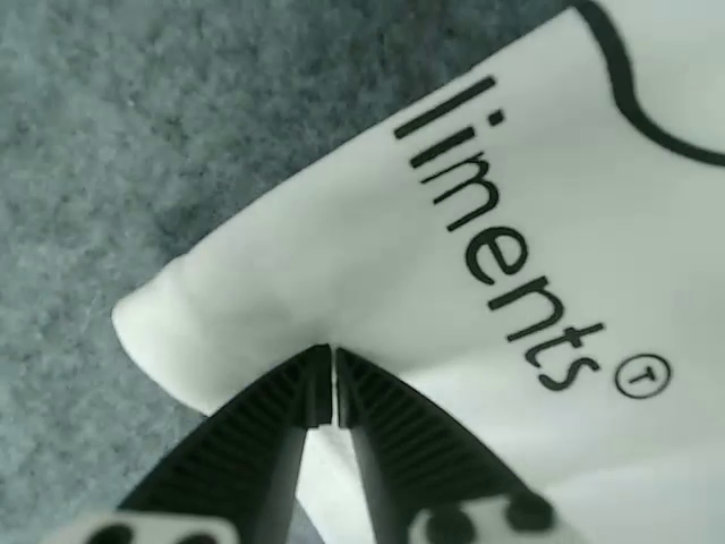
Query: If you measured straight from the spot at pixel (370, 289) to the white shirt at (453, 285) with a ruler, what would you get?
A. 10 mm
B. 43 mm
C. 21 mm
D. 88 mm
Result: C
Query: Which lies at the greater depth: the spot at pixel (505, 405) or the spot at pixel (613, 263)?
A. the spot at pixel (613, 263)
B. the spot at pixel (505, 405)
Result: B
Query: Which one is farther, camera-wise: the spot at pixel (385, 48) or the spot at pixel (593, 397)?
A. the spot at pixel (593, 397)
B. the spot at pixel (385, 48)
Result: A
